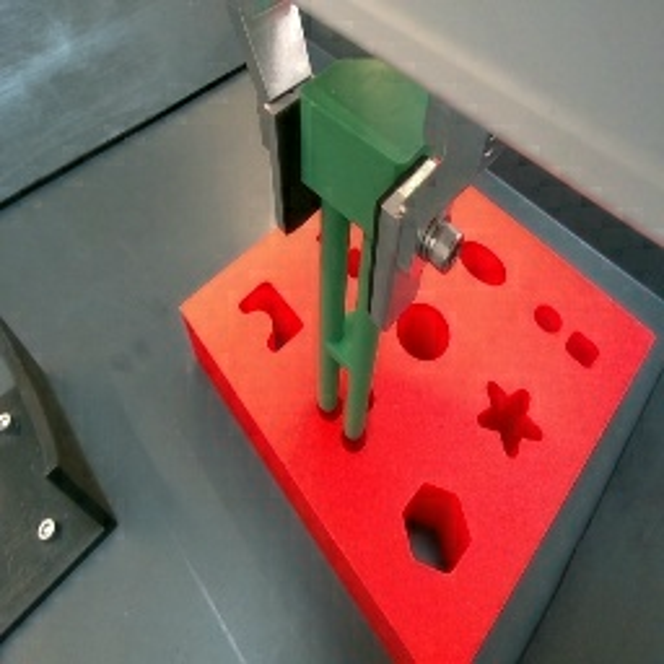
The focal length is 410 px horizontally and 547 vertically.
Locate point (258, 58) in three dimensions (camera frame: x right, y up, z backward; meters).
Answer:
(-0.021, 0.064, -0.125)

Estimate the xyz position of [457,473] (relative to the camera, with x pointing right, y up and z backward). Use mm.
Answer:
(75, -60, -226)

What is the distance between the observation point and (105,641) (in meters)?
0.231

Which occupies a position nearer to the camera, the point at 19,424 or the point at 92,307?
the point at 19,424

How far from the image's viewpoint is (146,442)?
0.934 ft

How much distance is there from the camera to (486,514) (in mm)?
216

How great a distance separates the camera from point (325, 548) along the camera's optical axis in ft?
0.786

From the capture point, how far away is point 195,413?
0.967 ft

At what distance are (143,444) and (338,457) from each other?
0.146 metres

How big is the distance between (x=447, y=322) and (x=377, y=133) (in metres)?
0.172

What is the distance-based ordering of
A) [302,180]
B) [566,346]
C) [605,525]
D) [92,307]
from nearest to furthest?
[302,180], [605,525], [566,346], [92,307]

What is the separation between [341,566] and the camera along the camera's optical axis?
0.227 metres

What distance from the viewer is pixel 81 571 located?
247 mm

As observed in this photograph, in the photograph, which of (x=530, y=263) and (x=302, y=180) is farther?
(x=530, y=263)

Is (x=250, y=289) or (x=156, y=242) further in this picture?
(x=156, y=242)

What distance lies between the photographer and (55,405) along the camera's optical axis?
27.4 centimetres

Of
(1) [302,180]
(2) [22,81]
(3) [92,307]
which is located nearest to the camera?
(1) [302,180]

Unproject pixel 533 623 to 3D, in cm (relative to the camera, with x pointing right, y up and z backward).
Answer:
(12.3, -12.9, -23.6)

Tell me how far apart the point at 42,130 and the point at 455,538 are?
46.2cm

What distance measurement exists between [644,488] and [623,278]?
0.164 m

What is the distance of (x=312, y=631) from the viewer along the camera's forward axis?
234 mm

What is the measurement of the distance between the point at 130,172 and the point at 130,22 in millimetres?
135

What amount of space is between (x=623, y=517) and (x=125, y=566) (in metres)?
0.309
